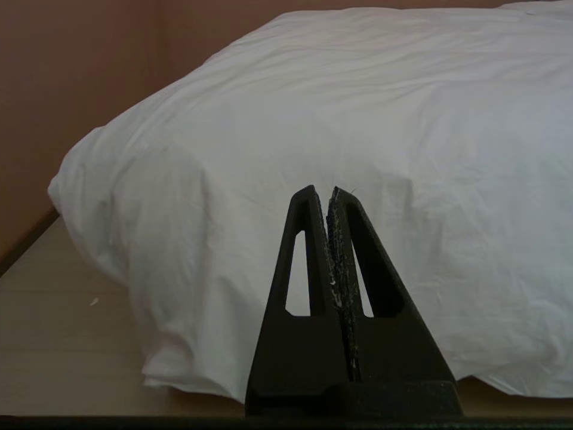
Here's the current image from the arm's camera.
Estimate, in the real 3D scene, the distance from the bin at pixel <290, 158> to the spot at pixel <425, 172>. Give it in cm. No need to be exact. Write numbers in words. Not visible.
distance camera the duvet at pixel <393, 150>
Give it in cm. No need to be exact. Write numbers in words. Forty-nine centimetres.
